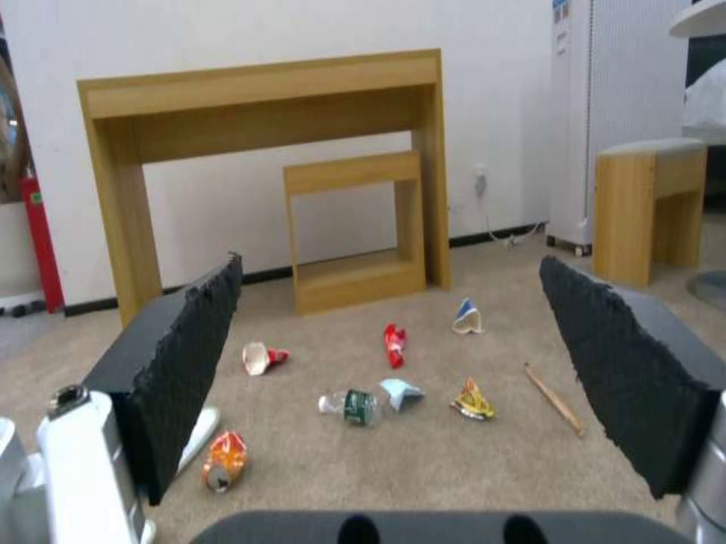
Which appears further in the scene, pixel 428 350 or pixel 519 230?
pixel 519 230

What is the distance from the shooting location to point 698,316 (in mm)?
1172

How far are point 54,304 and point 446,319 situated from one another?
2.211m

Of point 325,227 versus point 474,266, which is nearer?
point 474,266

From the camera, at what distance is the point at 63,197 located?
74.59 inches

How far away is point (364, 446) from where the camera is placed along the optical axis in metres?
0.825

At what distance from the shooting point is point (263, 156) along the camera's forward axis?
2.070 meters

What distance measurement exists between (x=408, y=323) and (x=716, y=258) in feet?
4.753

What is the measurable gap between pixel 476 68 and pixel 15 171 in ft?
9.200

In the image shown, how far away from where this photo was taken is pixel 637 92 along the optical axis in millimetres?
1765

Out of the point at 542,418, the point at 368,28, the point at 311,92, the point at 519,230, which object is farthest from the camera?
the point at 519,230

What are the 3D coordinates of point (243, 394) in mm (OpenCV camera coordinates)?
(-357, 277, 1073)

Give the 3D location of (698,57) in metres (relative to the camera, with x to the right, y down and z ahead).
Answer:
(2.283, -1.097, 2.433)

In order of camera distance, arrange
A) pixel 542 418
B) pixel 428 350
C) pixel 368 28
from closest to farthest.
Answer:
pixel 542 418 < pixel 428 350 < pixel 368 28

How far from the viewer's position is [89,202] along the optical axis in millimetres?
1920

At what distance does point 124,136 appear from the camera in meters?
1.540

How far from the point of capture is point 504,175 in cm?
233.0

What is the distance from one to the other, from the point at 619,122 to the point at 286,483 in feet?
6.494

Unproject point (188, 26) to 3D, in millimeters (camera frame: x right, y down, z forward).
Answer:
(-926, -973, 1893)

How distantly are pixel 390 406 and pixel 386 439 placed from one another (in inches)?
4.52

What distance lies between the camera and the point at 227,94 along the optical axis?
1.396 metres

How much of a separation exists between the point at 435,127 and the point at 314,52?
88.3cm

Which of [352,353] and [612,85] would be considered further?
[612,85]
